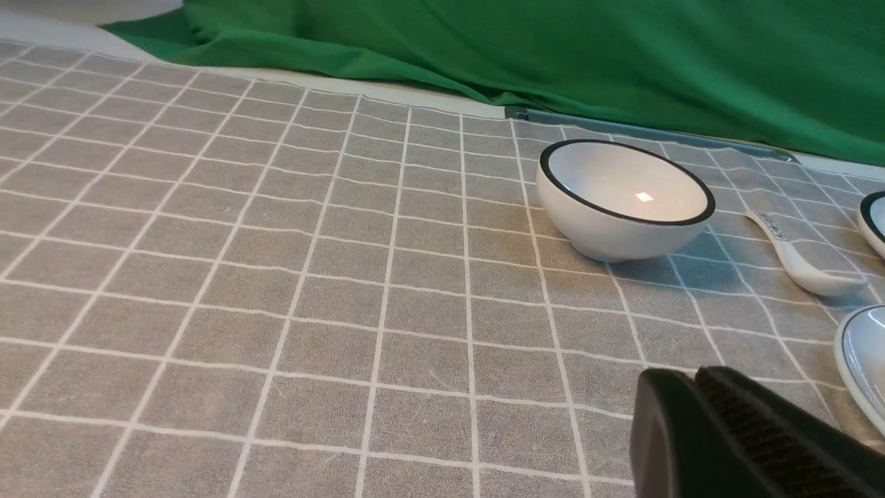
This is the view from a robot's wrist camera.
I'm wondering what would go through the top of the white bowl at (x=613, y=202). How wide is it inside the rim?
~0.104 m
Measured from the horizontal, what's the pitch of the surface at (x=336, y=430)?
~0°
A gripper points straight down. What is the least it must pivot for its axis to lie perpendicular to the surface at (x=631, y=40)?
~90°
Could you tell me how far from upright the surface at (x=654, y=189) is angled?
~41°
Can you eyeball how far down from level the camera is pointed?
~34°
